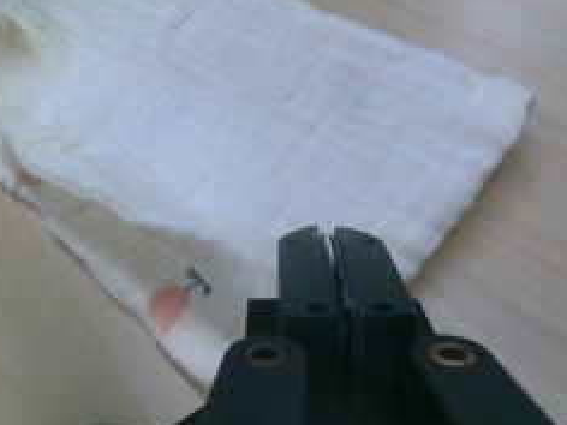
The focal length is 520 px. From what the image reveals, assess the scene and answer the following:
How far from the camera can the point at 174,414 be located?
0.460ft

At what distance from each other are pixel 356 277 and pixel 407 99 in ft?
0.392

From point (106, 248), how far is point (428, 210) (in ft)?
0.361

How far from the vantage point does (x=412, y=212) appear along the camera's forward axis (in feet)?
0.530

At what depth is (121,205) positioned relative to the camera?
190mm

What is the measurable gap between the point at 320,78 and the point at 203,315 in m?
0.104

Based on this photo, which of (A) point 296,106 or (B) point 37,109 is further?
(B) point 37,109

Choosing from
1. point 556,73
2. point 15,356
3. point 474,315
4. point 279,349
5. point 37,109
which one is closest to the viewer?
point 279,349

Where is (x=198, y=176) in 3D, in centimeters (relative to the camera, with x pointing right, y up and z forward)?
(-3.1, 1.3, 19.1)

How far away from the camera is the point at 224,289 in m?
0.160

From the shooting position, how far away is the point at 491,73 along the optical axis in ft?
0.652

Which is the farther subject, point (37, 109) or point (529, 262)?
point (37, 109)

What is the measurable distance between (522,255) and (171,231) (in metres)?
0.110

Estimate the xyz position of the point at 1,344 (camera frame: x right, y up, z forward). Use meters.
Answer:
(-0.093, -0.043, 0.168)

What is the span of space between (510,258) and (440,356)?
9.2 cm

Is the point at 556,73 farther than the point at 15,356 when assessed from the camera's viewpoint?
Yes

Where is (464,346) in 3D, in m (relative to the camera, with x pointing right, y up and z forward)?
(0.025, -0.018, 0.071)

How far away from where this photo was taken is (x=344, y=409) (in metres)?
0.079

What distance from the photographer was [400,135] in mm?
182

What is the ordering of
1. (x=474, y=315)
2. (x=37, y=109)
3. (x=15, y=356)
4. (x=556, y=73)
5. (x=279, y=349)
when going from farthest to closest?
(x=37, y=109)
(x=556, y=73)
(x=15, y=356)
(x=474, y=315)
(x=279, y=349)

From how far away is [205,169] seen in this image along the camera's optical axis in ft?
0.632

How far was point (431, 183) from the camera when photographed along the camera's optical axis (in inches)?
6.56

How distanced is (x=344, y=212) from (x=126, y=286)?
0.076m
